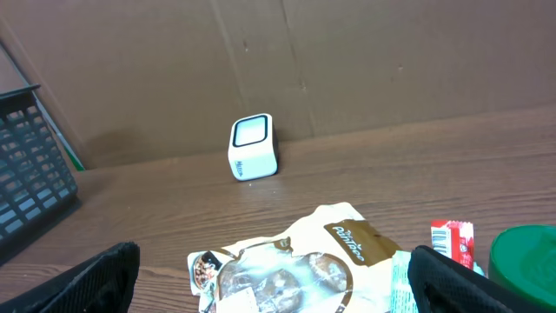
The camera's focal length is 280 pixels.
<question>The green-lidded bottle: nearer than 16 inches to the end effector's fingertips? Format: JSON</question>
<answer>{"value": true}</answer>
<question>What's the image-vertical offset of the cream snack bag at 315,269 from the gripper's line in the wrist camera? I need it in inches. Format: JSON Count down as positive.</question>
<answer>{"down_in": 6.1}</answer>
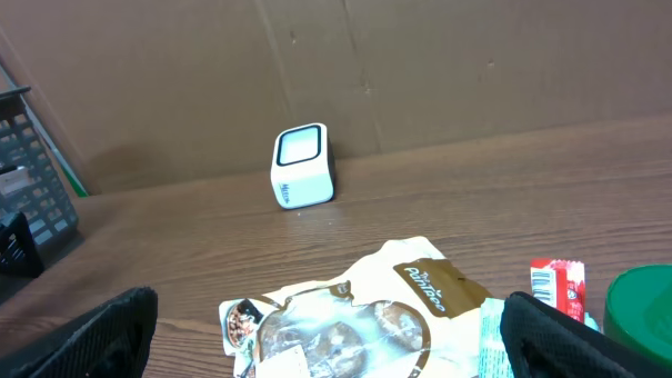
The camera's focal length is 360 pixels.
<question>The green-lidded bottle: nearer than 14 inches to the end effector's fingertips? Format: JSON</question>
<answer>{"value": true}</answer>
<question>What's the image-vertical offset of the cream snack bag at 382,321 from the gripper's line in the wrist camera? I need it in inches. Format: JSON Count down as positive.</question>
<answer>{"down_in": 6.1}</answer>
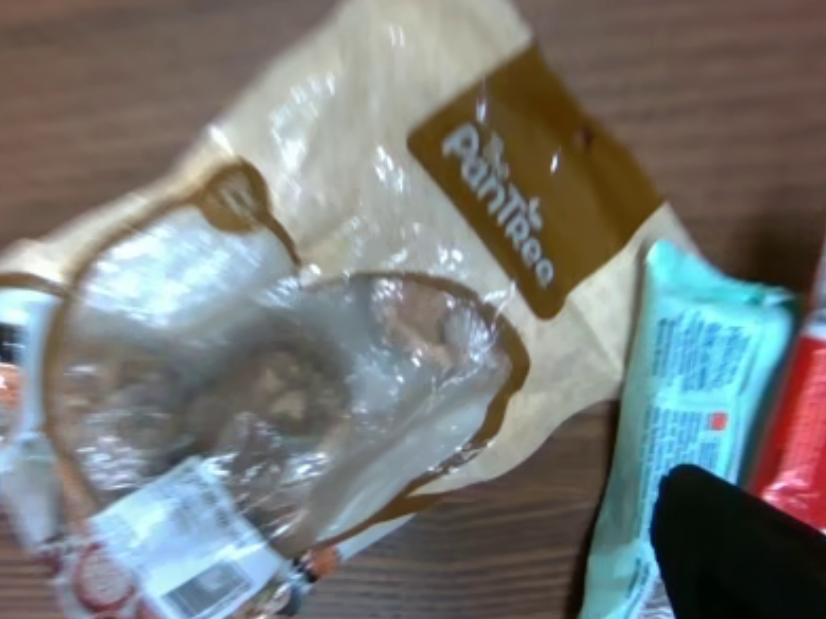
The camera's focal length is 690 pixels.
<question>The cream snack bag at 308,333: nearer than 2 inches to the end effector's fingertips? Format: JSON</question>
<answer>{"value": false}</answer>
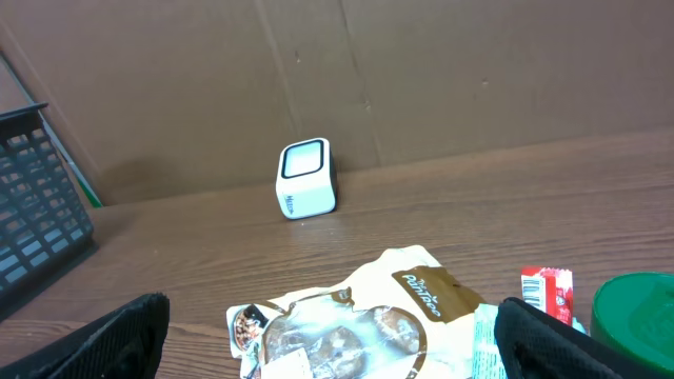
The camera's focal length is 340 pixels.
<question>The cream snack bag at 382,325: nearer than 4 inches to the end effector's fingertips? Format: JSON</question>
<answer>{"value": false}</answer>
